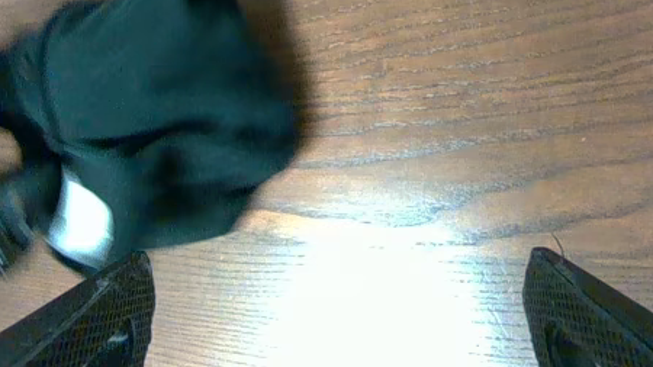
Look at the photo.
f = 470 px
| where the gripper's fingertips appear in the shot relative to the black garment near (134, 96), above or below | below |
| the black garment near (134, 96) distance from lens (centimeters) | 26.5 |
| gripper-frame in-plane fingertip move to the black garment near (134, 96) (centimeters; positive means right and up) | -11.5, -2.9 |
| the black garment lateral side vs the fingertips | left |
